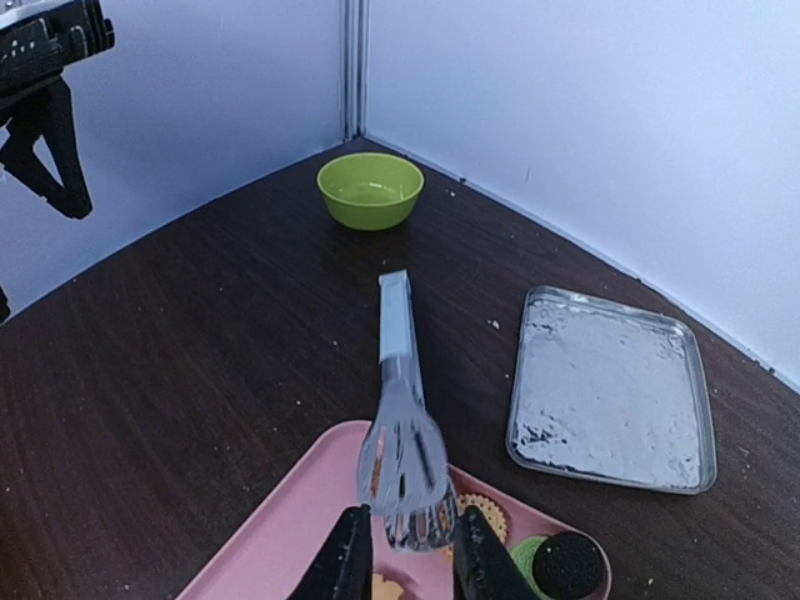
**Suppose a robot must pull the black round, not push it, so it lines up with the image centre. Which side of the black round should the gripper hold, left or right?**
Left.

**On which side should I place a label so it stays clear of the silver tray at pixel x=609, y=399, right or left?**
Left.

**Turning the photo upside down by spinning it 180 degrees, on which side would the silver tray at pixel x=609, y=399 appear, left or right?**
Left.

